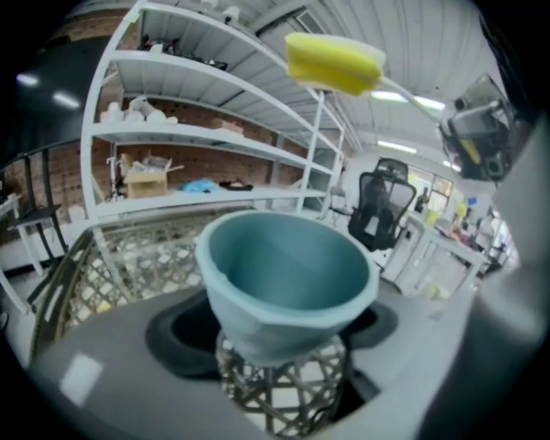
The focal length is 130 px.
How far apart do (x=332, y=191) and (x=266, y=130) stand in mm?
1471

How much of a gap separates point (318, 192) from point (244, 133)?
1474 millimetres

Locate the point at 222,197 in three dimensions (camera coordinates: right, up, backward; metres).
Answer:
(-0.392, 0.169, -0.895)

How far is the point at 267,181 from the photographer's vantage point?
2000 mm

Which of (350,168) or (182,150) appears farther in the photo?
(350,168)

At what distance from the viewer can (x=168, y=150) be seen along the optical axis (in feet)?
3.044

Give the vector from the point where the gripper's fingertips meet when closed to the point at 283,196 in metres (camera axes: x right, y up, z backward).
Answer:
(0.073, 0.320, -1.309)

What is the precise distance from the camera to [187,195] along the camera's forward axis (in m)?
0.741

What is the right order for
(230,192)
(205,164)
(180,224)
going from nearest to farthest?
(180,224) < (230,192) < (205,164)

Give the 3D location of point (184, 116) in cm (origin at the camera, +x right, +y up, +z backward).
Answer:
(-88.2, 100.3, -88.7)

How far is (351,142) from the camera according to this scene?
379.6 centimetres

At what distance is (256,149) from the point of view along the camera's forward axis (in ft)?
3.403

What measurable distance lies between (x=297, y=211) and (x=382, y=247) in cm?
111.7

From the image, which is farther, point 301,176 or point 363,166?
point 363,166

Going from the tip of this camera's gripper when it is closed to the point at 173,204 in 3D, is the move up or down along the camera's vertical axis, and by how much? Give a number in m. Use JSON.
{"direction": "up", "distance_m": 0.147}

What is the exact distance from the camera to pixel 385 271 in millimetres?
1190

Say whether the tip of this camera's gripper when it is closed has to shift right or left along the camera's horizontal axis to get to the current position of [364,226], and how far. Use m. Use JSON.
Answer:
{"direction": "right", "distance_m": 0.803}

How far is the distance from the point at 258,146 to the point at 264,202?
1193 millimetres

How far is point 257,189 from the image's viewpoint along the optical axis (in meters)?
1.327

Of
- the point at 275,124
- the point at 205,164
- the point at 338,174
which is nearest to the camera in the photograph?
the point at 205,164

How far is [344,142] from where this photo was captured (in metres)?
3.687

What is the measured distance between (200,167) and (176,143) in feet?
1.158

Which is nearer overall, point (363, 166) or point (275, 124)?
point (275, 124)

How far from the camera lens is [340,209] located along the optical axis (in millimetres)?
2194

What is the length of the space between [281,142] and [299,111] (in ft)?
1.960

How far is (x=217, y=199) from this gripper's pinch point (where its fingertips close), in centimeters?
90.1

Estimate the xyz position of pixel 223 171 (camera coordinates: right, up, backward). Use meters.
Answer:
(-0.636, 0.589, -1.438)
